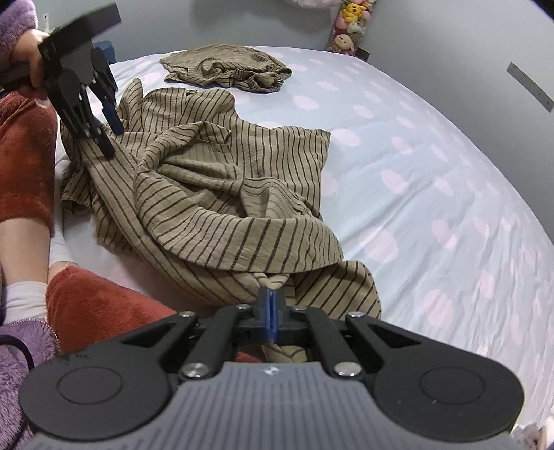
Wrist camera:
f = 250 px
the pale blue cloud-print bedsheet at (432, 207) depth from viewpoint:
47.7 centimeters.
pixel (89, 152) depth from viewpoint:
27.7 centimeters.
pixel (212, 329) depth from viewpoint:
8.1 centimeters.
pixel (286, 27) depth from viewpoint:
145.4 centimeters.
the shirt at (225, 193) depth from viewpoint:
34.4 centimeters.
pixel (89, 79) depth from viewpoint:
22.9 centimeters.
